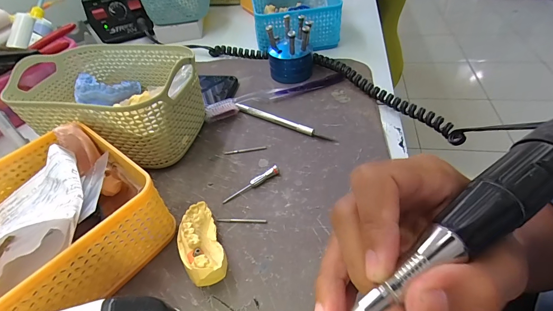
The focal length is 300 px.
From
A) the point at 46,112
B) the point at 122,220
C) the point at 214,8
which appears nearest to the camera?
the point at 122,220

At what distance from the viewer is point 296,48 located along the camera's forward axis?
1.271 ft

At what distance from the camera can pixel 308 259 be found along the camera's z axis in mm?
222

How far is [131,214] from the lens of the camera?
0.20 meters

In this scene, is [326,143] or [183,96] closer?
[183,96]

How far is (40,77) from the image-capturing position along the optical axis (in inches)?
15.85

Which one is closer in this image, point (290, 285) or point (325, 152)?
point (290, 285)

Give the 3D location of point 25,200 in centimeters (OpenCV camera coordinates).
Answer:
(-19.8, 3.6, 23.4)

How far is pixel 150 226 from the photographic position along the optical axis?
0.713 feet

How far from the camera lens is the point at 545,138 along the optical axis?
0.469ft

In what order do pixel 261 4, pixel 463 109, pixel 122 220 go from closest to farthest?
pixel 122 220
pixel 261 4
pixel 463 109

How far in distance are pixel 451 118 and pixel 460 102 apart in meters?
0.09

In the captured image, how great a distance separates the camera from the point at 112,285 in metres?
0.21

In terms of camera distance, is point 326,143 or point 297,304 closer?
point 297,304

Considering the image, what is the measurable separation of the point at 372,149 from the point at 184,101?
19.0 cm

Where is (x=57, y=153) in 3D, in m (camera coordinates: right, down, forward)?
(-0.172, -0.001, 0.232)

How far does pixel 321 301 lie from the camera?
0.438ft

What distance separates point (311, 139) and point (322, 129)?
21 millimetres

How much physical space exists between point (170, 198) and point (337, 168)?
16.0 centimetres

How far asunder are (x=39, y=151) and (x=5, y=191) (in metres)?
0.04

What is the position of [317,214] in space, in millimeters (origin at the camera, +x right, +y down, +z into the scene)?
(35, 50, 250)

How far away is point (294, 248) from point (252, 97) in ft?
0.67

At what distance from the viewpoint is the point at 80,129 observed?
254 millimetres
